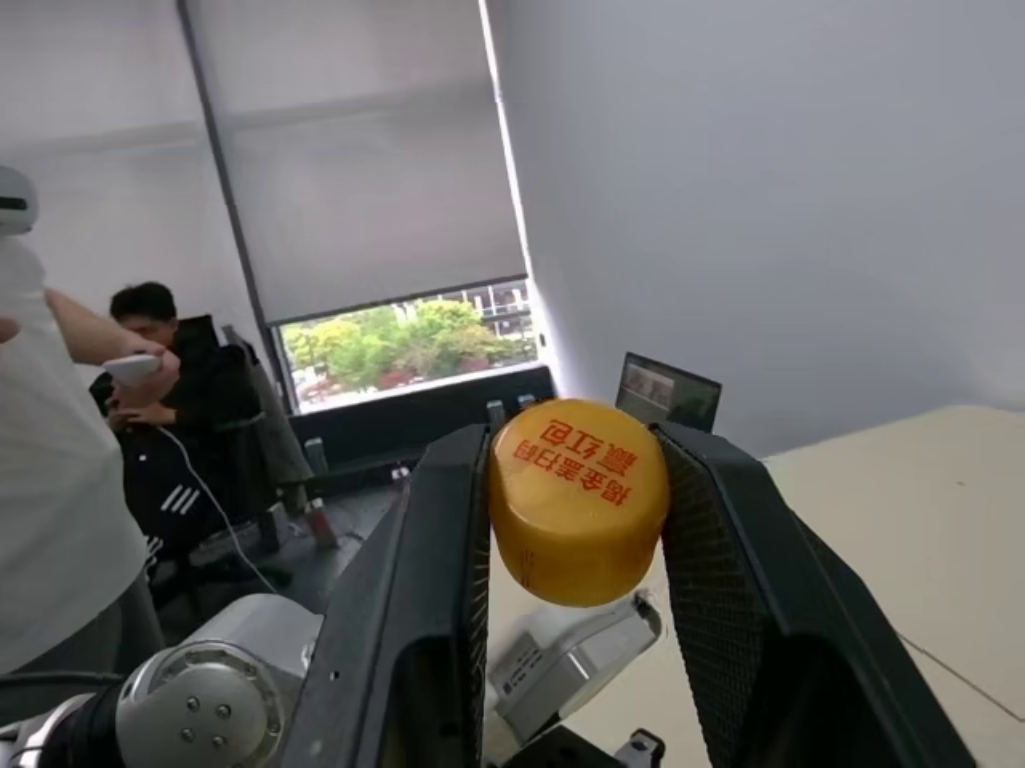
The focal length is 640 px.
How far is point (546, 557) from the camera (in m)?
0.09
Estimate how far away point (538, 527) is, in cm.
8.3
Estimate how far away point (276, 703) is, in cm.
20.8
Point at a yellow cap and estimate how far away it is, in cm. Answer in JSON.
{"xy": [578, 484], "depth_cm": 8.7}
